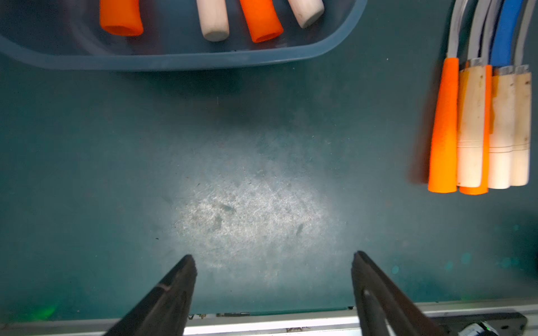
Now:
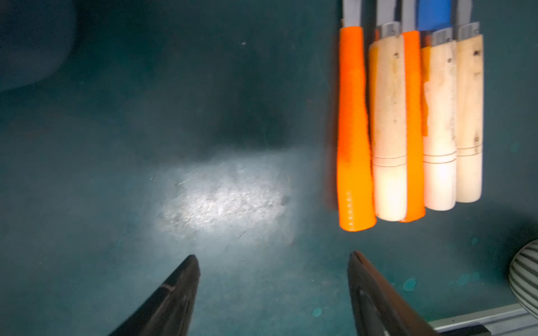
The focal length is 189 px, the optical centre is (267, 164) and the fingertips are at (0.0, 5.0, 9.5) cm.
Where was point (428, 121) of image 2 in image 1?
[494, 123]
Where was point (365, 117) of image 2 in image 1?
[456, 113]
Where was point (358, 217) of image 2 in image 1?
[444, 183]
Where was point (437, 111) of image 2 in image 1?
[501, 116]
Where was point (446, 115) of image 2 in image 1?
[507, 119]
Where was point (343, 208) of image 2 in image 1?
[434, 174]
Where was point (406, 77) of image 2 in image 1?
[486, 91]
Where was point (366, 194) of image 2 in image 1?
[452, 167]
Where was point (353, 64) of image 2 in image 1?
[452, 80]
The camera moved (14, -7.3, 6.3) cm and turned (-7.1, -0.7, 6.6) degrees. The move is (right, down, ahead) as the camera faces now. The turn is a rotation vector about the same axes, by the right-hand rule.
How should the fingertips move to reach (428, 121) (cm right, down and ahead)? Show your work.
In image 1: (494, 123)
Lens distortion: small
Without the rotation = (494, 123) rotated by (7.1, 0.7, -6.6) degrees = (502, 69)
Disparity in x = 502 - 428 = 74 px
Pixels from centre = 502 - 267 = 235 px
Depth = (focal length × move right - pixels from centre × move ahead) / disparity = (189 × 14 - 235 × 6.3) / 74 = (2646 - 1480.5) / 74 = 1165.5 / 74 = 15.8 cm
Right of the camera ≈ 13.5 cm
Down from the camera ≈ -3.3 cm
From the fingertips = (right, down, depth) - fingertips = (13.5, -3.3, 15.8) - (0.0, 5.0, 9.5) = (13.5, -8.3, 6.3) cm
Would the fingertips close on that exact spot? no
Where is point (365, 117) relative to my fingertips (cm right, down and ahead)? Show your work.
In image 1: (456, 113)
Lens distortion: small
Without the rotation = (456, 113) rotated by (7.1, 0.7, -6.6) degrees = (461, 63)
Disparity in x = 461 - 365 = 96 px
Pixels from centre = 461 - 267 = 194 px
Depth = (focal length × move right - pixels from centre × move ahead) / disparity = (189 × 14 - 194 × 6.3) / 96 = (2646 - 1222.2) / 96 = 1423.8 / 96 = 14.8 cm
Right of the camera ≈ 7.7 cm
Down from the camera ≈ -3.5 cm
From the fingertips = (right, down, depth) - fingertips = (7.7, -3.5, 14.8) - (0.0, 5.0, 9.5) = (7.7, -8.5, 5.3) cm
Would the fingertips close on that exact spot? no
